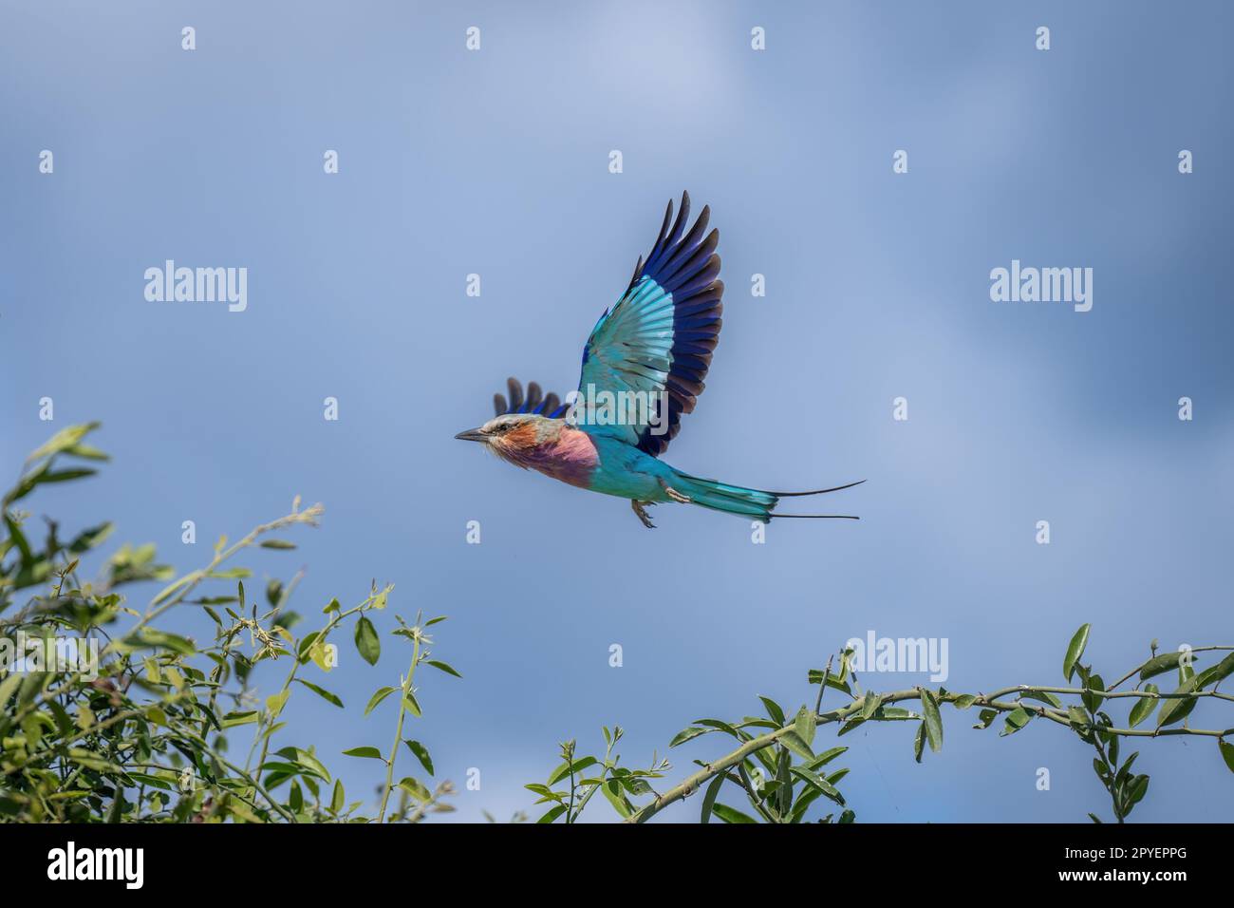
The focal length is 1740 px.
Q1. Range to the lilac-breasted roller? I need it in m. Return JSON.
A1. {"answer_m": 1.5}

Q2. Range to pixel column 1, row 647? I need it in m. Return JSON.
A2. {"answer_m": 0.8}

Q3. Range to pixel column 624, row 347? I need it in m. Return JSON.
A3. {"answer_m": 1.5}

Q4. Range to pixel column 627, row 455? I need it in m. Return JSON.
A4. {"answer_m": 1.5}

Q5. Range to pixel column 641, row 380? I need it in m. Return JSON.
A5. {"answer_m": 1.5}

